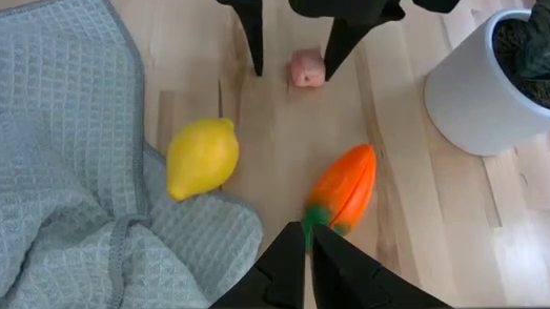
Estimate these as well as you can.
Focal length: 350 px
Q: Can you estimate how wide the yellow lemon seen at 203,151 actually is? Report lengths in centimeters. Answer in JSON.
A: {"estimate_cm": 4.3}
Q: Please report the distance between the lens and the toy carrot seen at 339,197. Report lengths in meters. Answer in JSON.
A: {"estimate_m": 0.220}
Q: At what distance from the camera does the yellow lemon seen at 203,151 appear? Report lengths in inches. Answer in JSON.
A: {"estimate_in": 8.3}
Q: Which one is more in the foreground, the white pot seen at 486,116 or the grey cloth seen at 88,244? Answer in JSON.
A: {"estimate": "grey cloth"}
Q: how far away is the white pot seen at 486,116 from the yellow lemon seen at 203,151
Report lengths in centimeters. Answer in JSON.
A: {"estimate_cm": 21.1}
